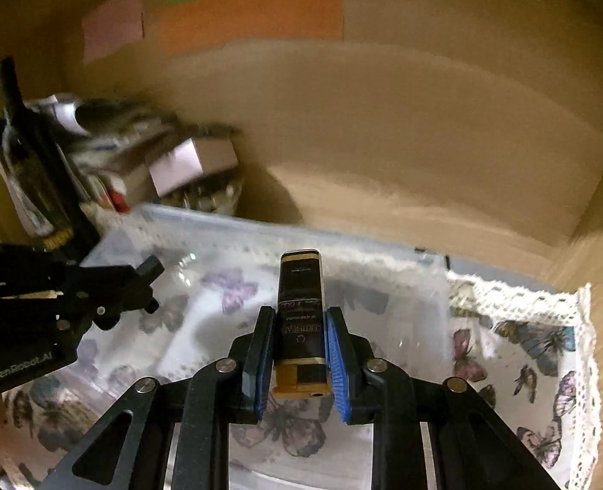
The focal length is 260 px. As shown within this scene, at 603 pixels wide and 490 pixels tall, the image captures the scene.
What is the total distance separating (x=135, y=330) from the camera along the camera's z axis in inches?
7.59

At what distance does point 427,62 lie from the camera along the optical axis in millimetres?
168

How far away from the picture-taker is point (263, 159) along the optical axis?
28.9 centimetres

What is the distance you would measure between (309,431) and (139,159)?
291 mm

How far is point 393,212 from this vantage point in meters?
0.28

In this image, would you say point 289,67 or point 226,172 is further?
point 226,172

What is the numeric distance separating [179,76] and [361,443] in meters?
0.39

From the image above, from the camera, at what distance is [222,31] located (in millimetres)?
193

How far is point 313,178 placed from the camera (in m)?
0.29

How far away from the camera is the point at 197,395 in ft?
0.19

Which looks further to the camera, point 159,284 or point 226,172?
point 226,172

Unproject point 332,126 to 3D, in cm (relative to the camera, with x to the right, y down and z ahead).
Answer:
(3.1, -11.6, 24.0)

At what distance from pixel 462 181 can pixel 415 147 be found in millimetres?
62

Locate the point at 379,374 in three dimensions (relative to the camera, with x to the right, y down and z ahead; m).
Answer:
(0.024, 0.039, 0.071)

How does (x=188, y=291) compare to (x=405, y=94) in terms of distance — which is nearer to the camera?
(x=405, y=94)

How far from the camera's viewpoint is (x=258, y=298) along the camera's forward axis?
0.23 m

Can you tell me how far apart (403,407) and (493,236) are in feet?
0.94

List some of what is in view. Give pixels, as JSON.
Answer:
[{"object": "dark bottle", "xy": [31, 159]}]
